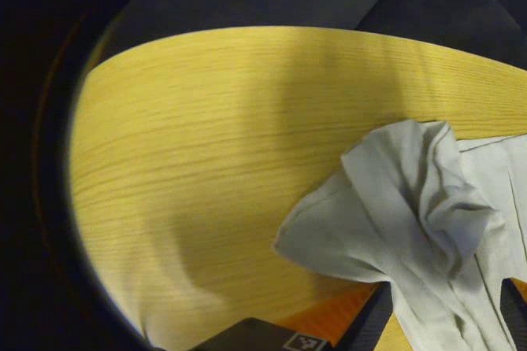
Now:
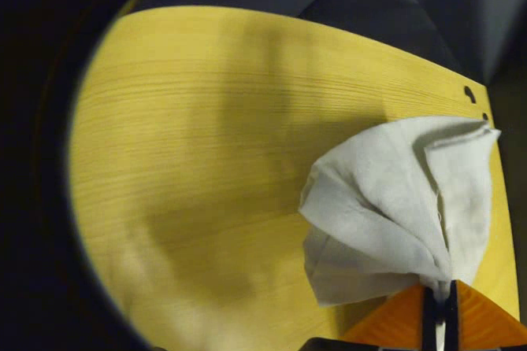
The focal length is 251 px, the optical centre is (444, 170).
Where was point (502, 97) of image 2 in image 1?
out of view
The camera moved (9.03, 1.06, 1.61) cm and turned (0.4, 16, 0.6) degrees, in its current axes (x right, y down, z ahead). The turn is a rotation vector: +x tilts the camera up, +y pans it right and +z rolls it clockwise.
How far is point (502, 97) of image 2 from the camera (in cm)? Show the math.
Match in image 1: out of view, so can't triangulate
Estimated depth ≈ 50.7 cm
